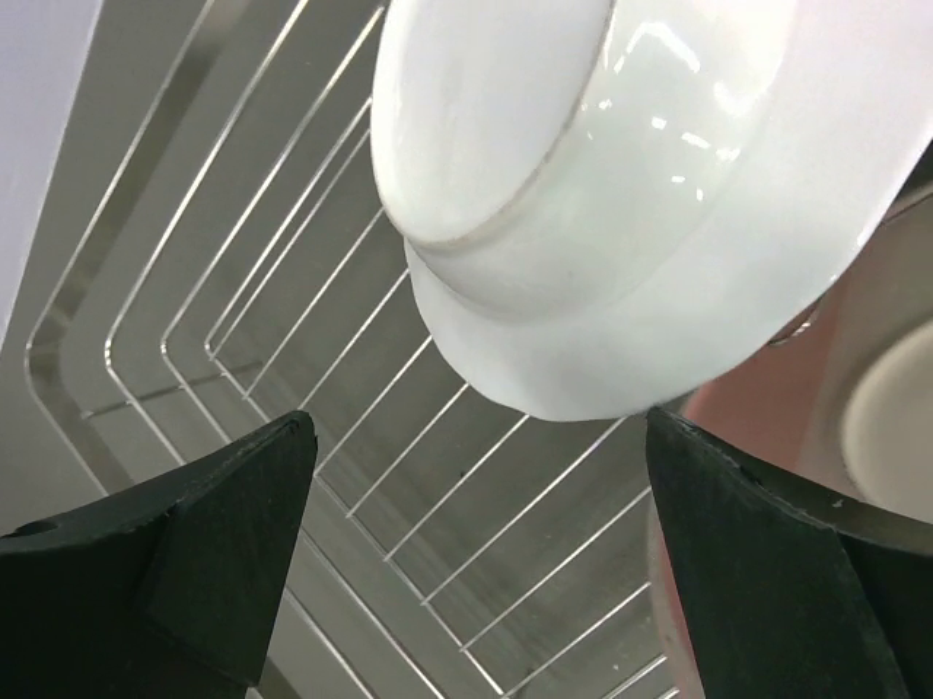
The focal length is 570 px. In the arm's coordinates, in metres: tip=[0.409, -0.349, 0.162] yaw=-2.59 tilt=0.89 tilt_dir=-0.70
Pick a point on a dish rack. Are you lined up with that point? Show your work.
Dish rack: at (231, 291)
Where the gripper would land if lowered vertically: (584, 379)
Offset right in the image ≈ -0.214 m
Offset up in the image ≈ 0.049 m
Image right, in the arm's axes = (cos(yaw), sin(yaw)) = (cos(-2.59), sin(-2.59)) = (-0.852, -0.524)
Image up, in the arm's axes = (-sin(yaw), cos(yaw)) = (0.524, -0.852)
Move = offset right × image right + offset up × image up = -0.214 × (-0.852, -0.524) + 0.049 × (0.524, -0.852) = (0.208, 0.070) m
Goal = tip + move = (0.409, -0.349) + (0.208, 0.070) = (0.617, -0.279) m
Distance to move = √(0.208² + 0.070²) = 0.219 m
Lined up (within 0.02 m)? 0.219 ≥ 0.02, so no
